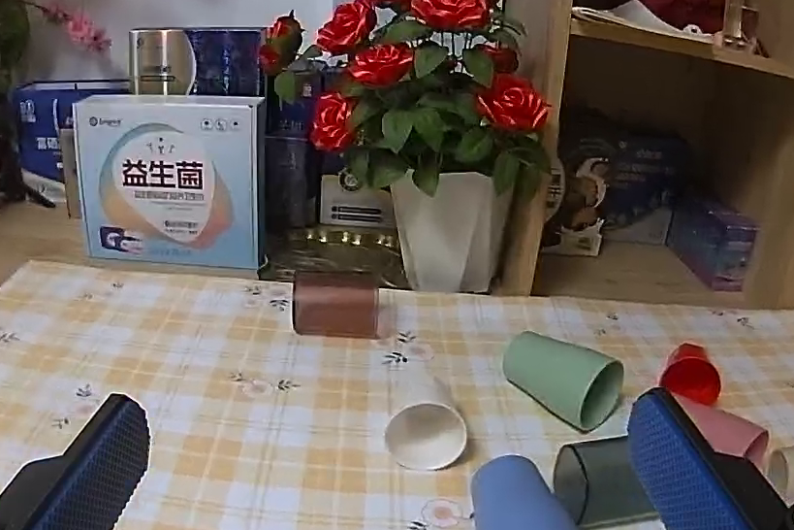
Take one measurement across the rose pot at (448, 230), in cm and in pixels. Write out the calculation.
Actual size ≈ 13.0 cm
Edge pixels: (398, 232), (501, 232)
Size in pixels = 501 - 398 = 103 px
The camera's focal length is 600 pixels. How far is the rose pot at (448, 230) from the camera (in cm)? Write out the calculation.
Distance from the camera = focal length * actual size / size in pixels = 600 * 13.0 / 103 = 75.7 cm
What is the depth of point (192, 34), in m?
0.819
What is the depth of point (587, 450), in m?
0.395
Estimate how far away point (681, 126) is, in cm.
100.2
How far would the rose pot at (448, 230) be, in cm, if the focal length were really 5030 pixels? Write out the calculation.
Distance from the camera = focal length * actual size / size in pixels = 5030 * 13.0 / 103 = 634.9 cm
